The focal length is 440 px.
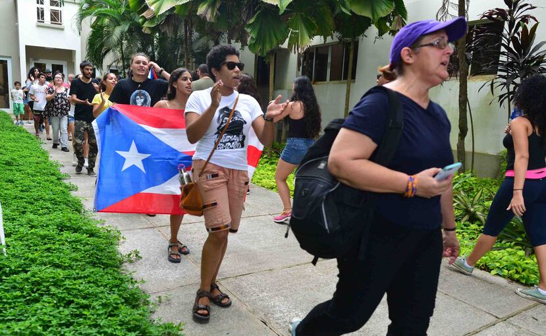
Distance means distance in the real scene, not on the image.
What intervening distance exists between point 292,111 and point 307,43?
420 centimetres

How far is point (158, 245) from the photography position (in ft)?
14.9

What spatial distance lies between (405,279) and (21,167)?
7308 mm

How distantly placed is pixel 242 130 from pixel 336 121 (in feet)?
4.31

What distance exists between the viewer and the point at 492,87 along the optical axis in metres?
7.70

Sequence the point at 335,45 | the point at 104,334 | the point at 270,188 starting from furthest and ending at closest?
the point at 335,45 > the point at 270,188 > the point at 104,334

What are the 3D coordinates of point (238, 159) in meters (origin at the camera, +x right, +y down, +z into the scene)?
(-0.25, -0.06, 3.20)

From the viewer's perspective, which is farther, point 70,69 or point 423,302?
point 70,69

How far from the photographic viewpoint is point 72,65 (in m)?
23.5

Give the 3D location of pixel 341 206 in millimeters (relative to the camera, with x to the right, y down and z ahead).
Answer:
(289, 162, 1847)

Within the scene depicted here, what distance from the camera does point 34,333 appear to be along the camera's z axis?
8.48ft

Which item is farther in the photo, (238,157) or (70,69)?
(70,69)

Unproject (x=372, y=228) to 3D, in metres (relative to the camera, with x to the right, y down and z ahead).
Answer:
(0.43, 0.26, 1.89)

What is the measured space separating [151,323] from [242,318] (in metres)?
0.64

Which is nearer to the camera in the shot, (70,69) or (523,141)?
(523,141)

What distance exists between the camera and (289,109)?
121 inches

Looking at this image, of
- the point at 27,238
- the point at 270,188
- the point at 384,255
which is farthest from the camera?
the point at 270,188

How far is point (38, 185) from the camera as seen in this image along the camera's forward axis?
6332 mm

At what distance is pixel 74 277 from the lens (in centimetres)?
340

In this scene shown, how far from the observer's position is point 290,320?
10.4 ft

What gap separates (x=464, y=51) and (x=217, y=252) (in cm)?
584

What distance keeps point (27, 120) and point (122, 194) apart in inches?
741

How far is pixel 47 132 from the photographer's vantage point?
12.8m
